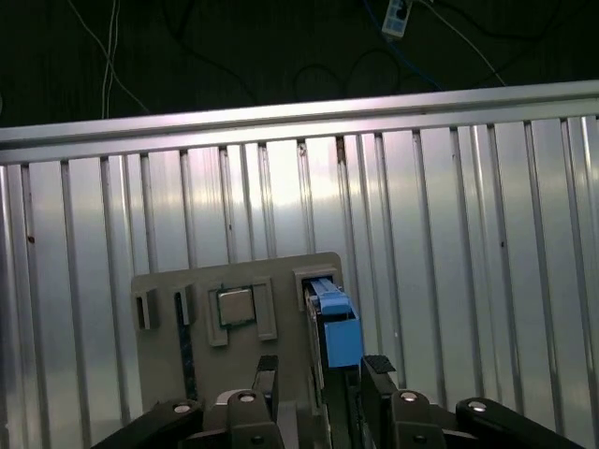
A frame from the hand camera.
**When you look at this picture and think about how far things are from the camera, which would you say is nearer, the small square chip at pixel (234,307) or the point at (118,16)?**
small square chip at pixel (234,307)

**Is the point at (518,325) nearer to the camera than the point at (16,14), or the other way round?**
point at (518,325)

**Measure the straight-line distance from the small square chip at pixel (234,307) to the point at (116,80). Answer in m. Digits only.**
1.144

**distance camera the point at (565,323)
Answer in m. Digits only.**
0.385

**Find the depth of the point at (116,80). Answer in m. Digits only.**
1.201

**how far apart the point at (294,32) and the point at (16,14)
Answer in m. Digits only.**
0.908

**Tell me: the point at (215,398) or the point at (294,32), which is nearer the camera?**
point at (215,398)

